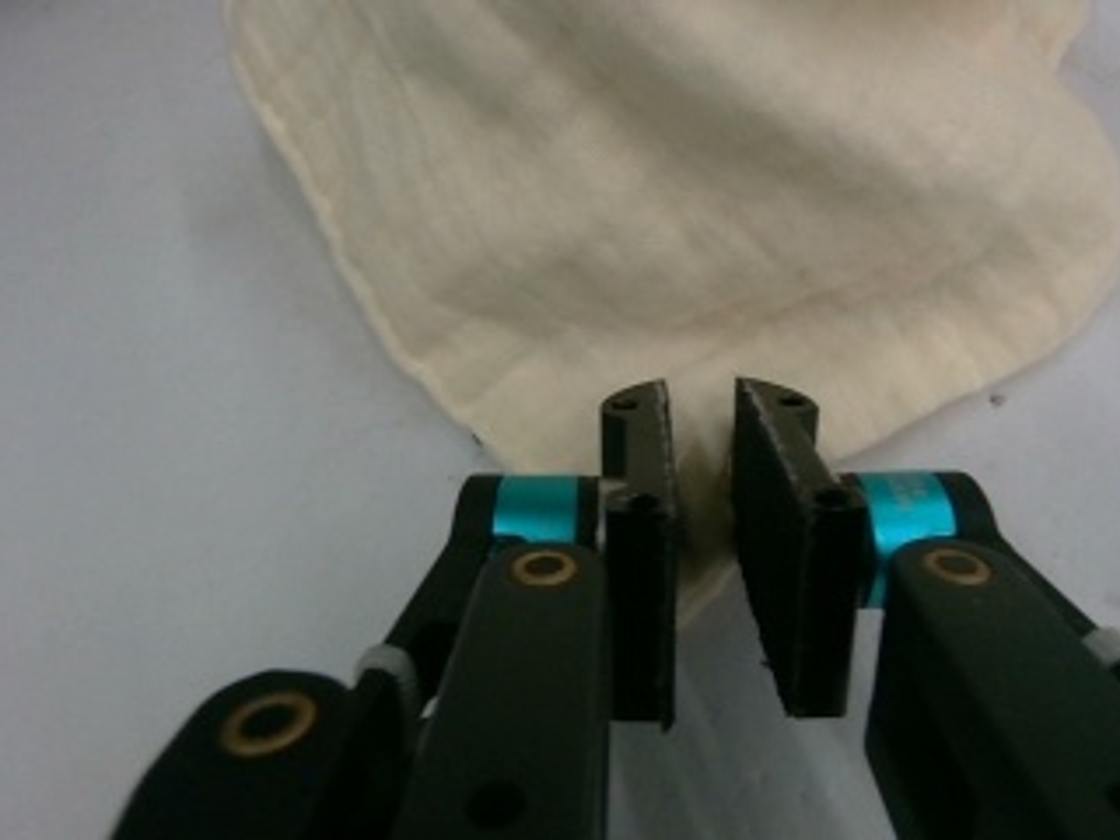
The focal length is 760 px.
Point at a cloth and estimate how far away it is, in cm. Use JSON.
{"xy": [705, 194], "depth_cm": 10.5}
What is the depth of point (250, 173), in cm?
15.6
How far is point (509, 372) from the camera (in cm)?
10.8
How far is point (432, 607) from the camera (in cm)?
7.0
